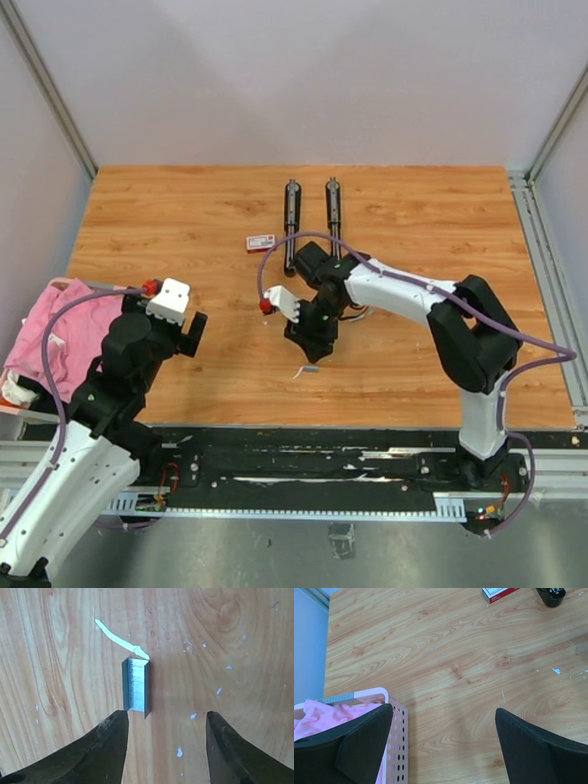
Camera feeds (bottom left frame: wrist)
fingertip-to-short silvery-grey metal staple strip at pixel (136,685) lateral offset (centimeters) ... 1.7 to the left
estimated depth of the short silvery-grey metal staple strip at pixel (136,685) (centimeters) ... 17.5
